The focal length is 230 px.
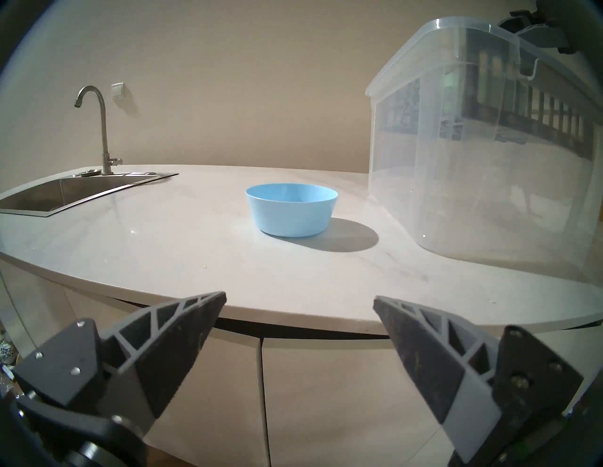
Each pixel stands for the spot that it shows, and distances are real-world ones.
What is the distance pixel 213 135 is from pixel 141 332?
1214mm

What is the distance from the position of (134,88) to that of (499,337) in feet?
5.108

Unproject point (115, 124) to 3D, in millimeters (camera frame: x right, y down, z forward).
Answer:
(-1008, -588, 1075)

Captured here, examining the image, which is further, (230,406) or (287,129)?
(287,129)

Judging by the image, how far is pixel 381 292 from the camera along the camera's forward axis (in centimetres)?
17.9

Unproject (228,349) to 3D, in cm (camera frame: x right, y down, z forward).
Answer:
(-5.1, 8.4, 15.6)

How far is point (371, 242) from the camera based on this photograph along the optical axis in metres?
0.274

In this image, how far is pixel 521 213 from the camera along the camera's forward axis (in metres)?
0.210

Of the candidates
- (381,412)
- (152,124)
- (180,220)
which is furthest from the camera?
(152,124)

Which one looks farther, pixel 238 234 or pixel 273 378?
pixel 238 234

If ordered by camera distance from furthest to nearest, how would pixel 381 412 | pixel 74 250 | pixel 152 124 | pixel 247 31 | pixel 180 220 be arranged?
1. pixel 152 124
2. pixel 247 31
3. pixel 180 220
4. pixel 74 250
5. pixel 381 412

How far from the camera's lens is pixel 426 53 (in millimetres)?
192

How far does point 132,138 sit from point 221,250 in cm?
130.9

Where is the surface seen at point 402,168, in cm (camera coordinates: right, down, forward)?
(14.4, -8.9, 31.0)

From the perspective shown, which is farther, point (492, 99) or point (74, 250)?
point (74, 250)

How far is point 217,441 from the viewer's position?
0.184 metres

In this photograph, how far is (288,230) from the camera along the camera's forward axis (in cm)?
26.3

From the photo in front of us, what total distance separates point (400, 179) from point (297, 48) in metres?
0.995

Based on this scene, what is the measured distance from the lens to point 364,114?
1.055 metres

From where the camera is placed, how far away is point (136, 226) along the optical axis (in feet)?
0.943

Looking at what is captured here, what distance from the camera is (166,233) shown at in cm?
26.9

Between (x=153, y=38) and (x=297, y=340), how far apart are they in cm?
147.8

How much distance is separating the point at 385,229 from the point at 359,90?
3.182 ft
